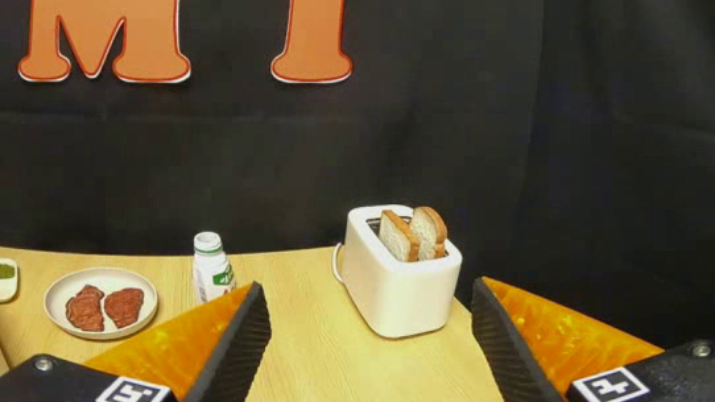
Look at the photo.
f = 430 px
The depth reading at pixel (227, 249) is 35.4 inches.
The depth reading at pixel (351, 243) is 26.3 inches.
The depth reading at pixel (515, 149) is 38.7 inches.
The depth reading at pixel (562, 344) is 4.3 inches.
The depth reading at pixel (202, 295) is 21.4 inches.
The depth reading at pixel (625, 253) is 30.3 inches.
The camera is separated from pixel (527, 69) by 35.2 inches.
